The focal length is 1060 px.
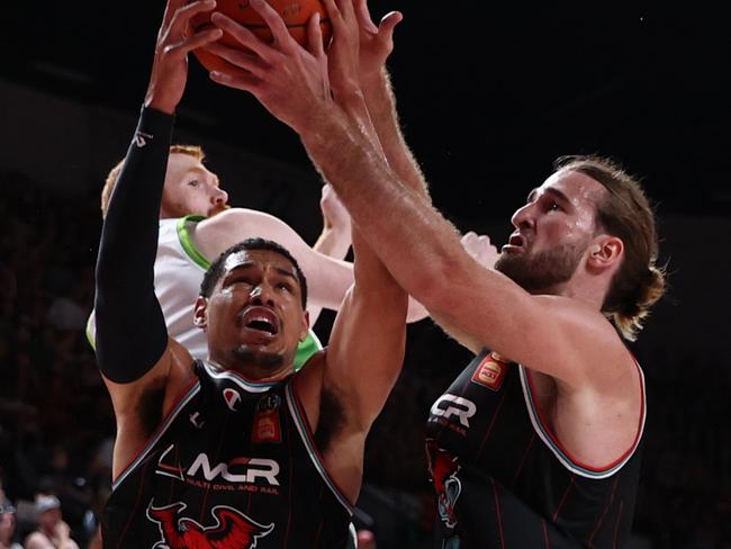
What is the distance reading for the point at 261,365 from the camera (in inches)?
102

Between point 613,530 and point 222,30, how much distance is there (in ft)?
4.57

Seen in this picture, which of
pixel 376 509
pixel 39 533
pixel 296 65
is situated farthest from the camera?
pixel 376 509

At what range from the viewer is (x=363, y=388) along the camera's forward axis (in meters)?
2.43

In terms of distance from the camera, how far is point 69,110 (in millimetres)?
10664

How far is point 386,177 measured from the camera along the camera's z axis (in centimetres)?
213

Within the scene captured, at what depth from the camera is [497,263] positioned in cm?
261

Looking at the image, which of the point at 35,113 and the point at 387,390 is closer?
the point at 387,390

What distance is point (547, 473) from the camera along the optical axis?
232 cm

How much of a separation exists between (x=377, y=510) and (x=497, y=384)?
7285 millimetres

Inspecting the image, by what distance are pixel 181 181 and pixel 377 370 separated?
1.67 meters

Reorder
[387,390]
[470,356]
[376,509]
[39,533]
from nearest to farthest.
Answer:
[387,390] → [39,533] → [376,509] → [470,356]

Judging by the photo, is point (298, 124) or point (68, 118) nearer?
point (298, 124)

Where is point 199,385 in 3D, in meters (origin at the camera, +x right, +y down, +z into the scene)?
(-0.40, 0.26, 2.52)

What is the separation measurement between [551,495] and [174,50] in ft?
4.11

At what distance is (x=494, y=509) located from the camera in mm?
2299

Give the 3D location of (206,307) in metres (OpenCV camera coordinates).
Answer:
(-0.42, 0.09, 2.80)

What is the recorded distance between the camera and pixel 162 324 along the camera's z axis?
2412mm

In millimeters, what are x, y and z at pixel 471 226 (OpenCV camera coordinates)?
(1217, -547, 12086)

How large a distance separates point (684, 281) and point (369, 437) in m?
4.02

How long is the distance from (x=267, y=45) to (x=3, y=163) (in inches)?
349

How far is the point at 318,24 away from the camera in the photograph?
216cm

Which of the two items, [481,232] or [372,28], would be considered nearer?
[372,28]
